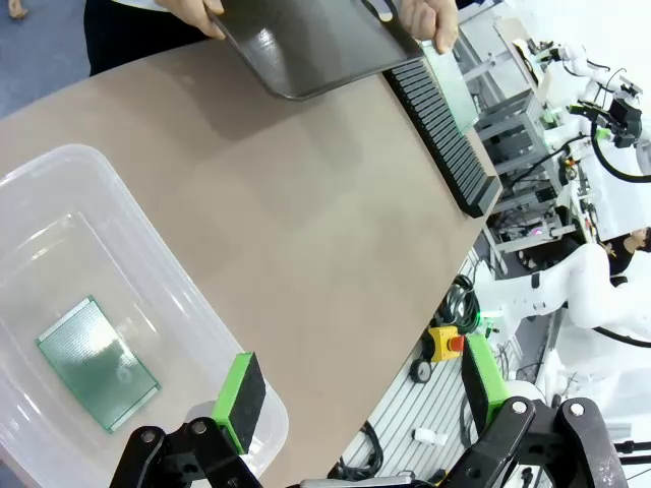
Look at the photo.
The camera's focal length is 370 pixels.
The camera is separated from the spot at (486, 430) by 3.2 in.
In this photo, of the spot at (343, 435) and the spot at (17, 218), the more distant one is the spot at (343, 435).
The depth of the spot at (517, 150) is 91.6 in.
